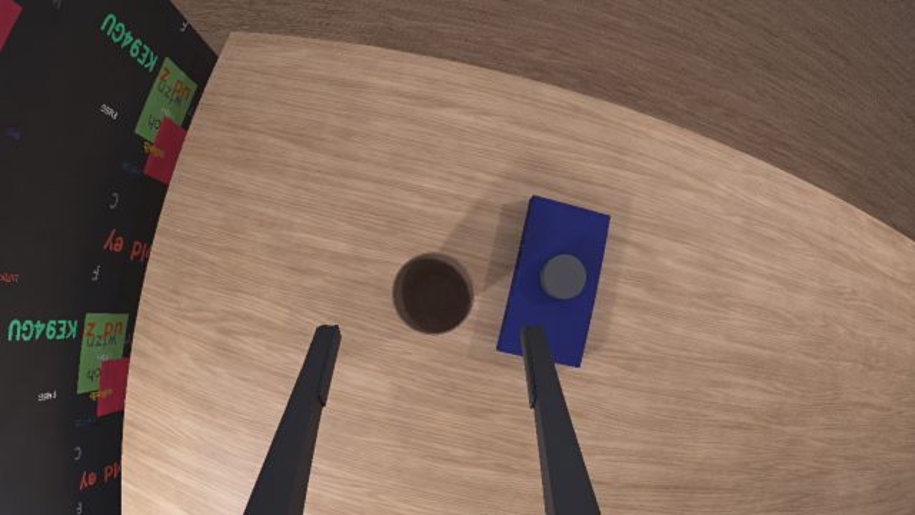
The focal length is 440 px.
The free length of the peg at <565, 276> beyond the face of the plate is 0.015m.
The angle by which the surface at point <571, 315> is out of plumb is 90 deg.
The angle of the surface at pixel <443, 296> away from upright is 90 deg.
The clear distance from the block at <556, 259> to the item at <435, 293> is 0.040m.
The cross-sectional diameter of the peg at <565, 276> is 0.040m.
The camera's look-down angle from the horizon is 84 deg.
